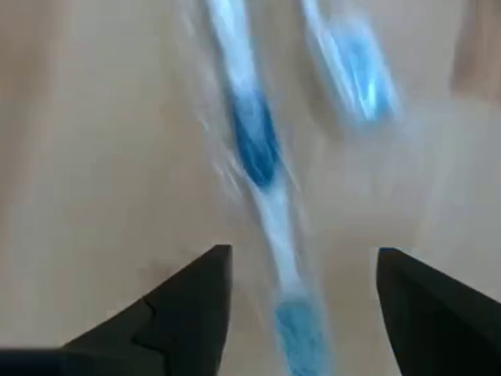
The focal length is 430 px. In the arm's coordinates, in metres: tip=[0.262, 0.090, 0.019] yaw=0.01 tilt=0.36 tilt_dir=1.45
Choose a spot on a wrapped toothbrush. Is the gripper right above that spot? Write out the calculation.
Wrapped toothbrush: pixel (263, 203)
Going straight down, the gripper lands at: (290, 246)
Error right in the image: about -0.009 m
Error up in the image: about 0.015 m
Image right, in the arm's axes = (cos(yaw), sin(yaw)) = (cos(0.01), sin(0.01)) = (1.000, 0.010)
Image up, in the arm's axes = (-sin(yaw), cos(yaw)) = (-0.010, 1.000)
Move = error right * image right + error up * image up = -0.009 * (1.000, 0.010) + 0.015 * (-0.010, 1.000) = (-0.009, 0.015) m
New position = tip + move = (0.262, 0.090) + (-0.009, 0.015) = (0.253, 0.105) m
Distance to move = sqrt((-0.009)^2 + 0.015^2) = 0.017 m
Lined up (within 0.02 m)? 0.017 < 0.02, so yes
